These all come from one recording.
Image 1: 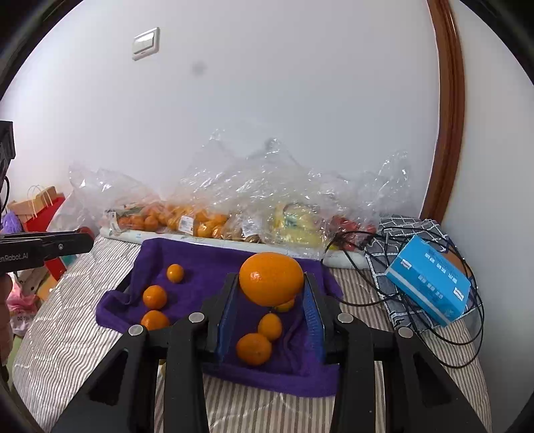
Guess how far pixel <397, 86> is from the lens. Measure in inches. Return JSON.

{"result_in": 13.1}

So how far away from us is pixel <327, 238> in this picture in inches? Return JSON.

{"result_in": 14.1}

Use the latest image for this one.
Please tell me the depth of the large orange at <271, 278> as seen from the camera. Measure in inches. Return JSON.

{"result_in": 4.0}

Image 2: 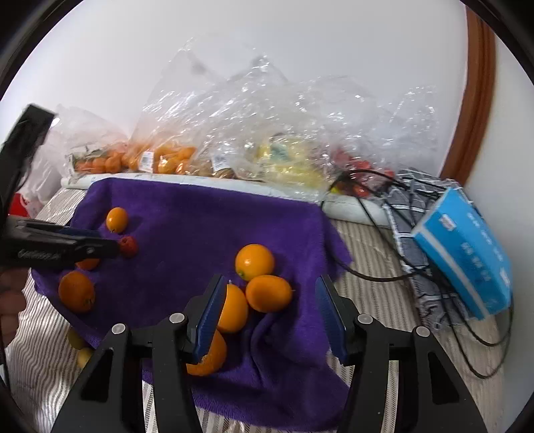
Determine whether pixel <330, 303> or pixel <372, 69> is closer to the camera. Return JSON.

{"result": "pixel <330, 303>"}

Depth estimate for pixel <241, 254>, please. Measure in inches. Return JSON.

{"result_in": 7.1}

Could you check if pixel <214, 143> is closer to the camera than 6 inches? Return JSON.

{"result": false}

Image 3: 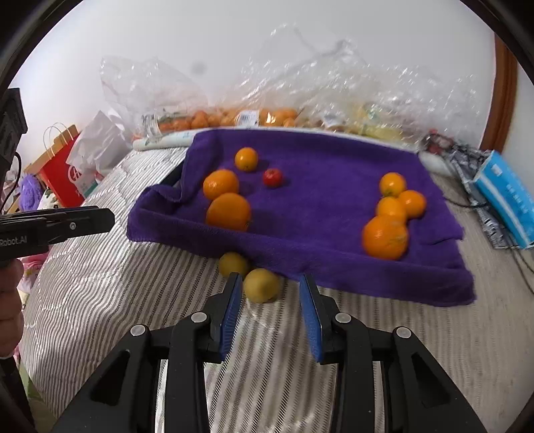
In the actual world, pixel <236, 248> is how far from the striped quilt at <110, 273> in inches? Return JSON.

{"result_in": 6.5}

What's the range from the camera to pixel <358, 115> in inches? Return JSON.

{"result_in": 11.4}

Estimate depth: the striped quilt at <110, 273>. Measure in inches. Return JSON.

{"result_in": 7.2}

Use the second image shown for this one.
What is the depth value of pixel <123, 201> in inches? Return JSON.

{"result_in": 9.8}

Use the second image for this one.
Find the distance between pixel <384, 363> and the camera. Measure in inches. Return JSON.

{"result_in": 1.9}

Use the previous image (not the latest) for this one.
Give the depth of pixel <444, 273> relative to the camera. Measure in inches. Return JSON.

{"result_in": 6.8}

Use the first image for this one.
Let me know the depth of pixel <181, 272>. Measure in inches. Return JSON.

{"result_in": 13.0}

